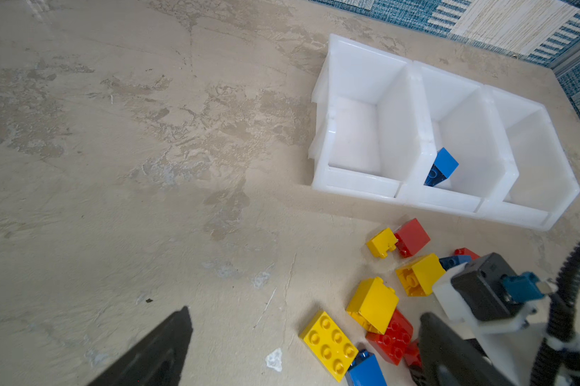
### To line the smaller red brick near 461,252 up horizontally with the blue brick near 365,378 in the image, which way should it not slide, right or left?
right

### If I put my fingers on the left side of the blue brick near 365,378, from the camera's view, are they between the blue brick near 365,378 and the smaller red brick near 461,252?
no

